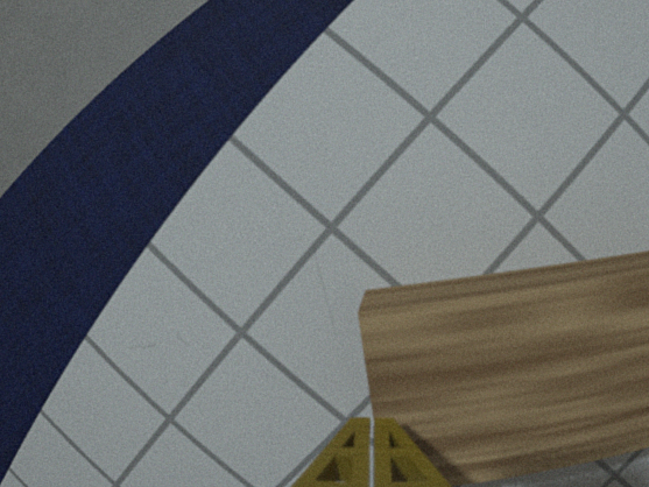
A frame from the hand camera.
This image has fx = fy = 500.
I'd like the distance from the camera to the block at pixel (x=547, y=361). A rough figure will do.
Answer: Approx. 12 centimetres
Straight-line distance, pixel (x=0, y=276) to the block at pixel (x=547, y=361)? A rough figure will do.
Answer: Approx. 20 centimetres
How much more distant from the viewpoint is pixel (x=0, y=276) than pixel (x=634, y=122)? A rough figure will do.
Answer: Approx. 4 centimetres
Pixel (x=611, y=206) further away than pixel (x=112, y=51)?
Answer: Nope
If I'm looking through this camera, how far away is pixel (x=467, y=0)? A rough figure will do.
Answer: Approx. 14 centimetres
